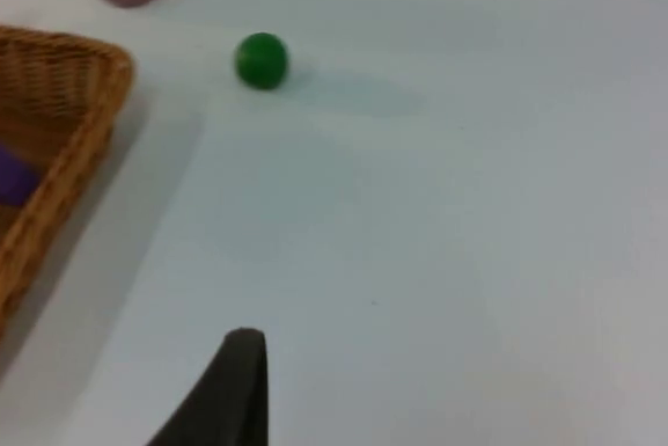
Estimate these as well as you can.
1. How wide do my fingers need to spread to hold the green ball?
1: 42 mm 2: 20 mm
1
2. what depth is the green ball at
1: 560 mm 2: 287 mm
1
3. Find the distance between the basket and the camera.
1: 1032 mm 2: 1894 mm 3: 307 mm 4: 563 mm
4
